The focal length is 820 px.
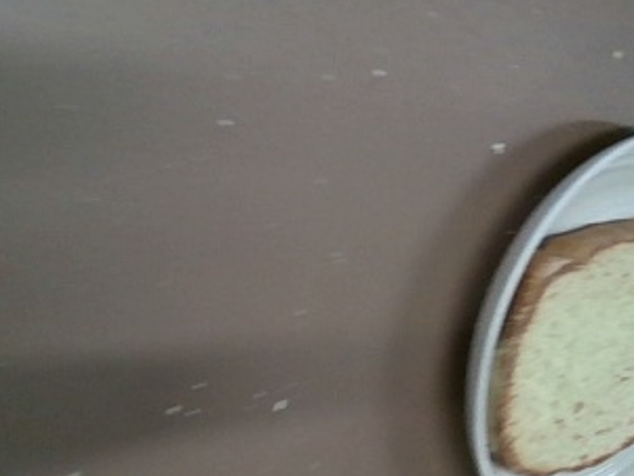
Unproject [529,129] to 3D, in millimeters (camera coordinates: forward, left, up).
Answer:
(320, -85, 43)

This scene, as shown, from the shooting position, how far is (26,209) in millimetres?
233

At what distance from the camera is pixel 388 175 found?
0.956 feet

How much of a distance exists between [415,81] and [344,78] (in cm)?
2.9

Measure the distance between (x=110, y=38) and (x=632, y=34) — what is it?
218 mm

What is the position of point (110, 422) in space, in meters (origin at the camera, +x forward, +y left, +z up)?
(0.261, 0.064, -0.058)

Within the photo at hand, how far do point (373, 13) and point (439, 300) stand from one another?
4.45 inches

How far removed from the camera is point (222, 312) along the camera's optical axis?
0.271 meters

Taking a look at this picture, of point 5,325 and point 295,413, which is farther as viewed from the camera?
point 295,413

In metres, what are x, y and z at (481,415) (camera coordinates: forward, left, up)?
(0.315, -0.065, -0.070)

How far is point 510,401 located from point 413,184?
9.5 cm

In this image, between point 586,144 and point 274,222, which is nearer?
point 274,222

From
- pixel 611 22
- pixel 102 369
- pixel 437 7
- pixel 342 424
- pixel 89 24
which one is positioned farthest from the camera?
pixel 611 22

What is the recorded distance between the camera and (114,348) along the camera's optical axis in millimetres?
256

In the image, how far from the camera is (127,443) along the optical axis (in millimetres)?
265

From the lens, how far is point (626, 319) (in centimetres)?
35.2

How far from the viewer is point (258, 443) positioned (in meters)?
0.291

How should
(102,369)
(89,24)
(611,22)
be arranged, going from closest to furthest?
1. (89,24)
2. (102,369)
3. (611,22)

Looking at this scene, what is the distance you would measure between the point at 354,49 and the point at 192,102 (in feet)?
0.193

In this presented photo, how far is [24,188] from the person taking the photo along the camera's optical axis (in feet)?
0.759

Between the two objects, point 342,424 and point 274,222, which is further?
point 342,424

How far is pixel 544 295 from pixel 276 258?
10.7 cm

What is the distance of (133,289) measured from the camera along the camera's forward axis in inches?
10.00
